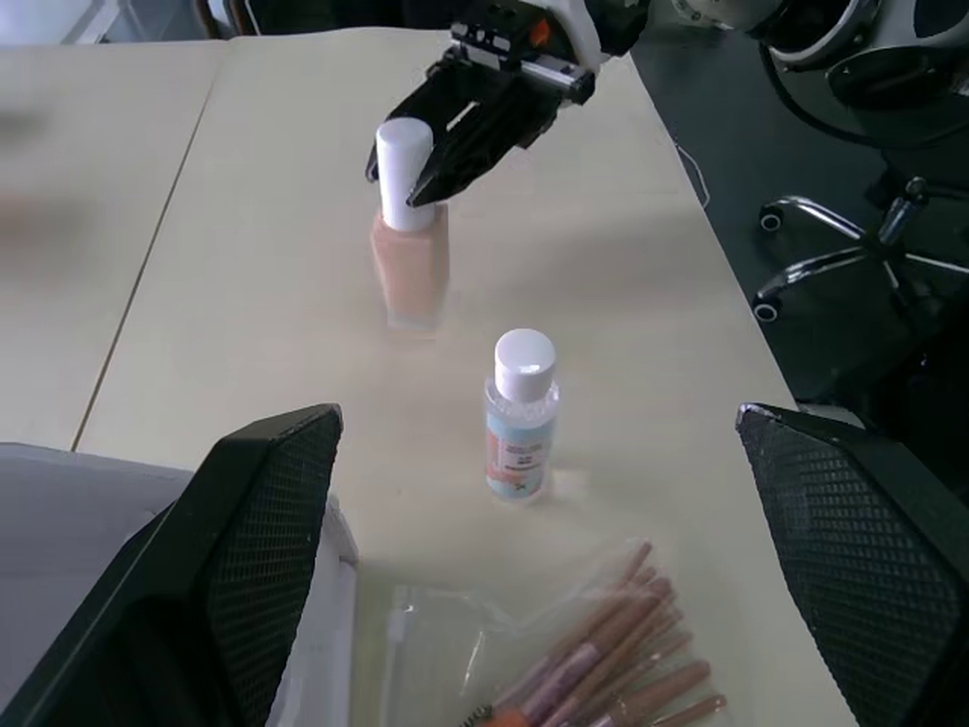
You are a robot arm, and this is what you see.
Input: depth from camera for the white cap
No need to be exact. Tell me briefly.
Output: Roughly 22 cm from the viewpoint.
Input: Before I pick it up, is the white cap wider than 1 cm?
Output: yep
